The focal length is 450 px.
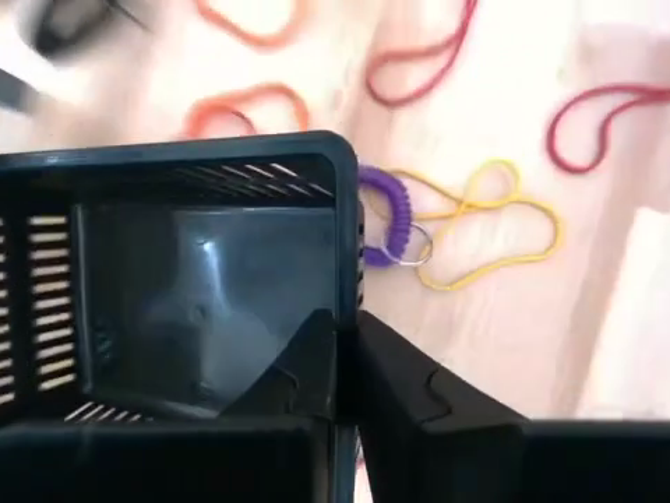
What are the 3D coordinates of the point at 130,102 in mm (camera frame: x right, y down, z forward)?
(-108, -78, 230)

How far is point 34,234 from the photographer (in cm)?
15.8

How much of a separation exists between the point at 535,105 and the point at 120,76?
210 mm

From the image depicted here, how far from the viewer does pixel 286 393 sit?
66 millimetres

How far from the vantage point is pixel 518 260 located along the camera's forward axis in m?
0.218

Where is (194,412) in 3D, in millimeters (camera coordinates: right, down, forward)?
(-52, 59, 162)

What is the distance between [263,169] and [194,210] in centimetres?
5.9

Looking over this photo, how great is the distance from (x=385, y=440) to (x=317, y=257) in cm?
8.5

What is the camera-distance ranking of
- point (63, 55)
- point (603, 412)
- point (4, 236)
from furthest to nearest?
point (63, 55) > point (603, 412) > point (4, 236)

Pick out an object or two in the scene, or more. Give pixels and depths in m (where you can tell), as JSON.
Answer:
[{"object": "dark mesh basket", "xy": [131, 308]}, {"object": "purple coil", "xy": [390, 222], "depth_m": 0.220}]

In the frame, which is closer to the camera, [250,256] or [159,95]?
[250,256]

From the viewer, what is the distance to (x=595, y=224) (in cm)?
21.7

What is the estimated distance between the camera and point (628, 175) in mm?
218

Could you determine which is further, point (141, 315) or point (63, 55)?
point (63, 55)

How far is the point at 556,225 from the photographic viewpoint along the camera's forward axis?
0.715 feet

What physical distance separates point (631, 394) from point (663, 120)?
0.414 ft

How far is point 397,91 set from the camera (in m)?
0.224

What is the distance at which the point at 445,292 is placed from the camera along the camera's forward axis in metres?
0.218
